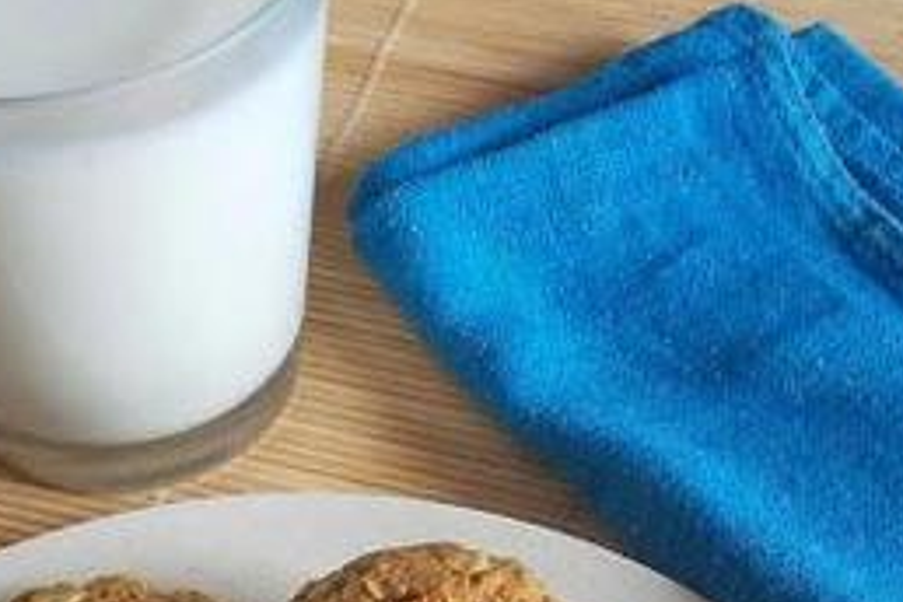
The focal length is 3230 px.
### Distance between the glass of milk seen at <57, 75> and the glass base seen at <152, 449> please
The distance is about 6.9 cm.

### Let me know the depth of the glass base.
Roughly 46.8 cm.

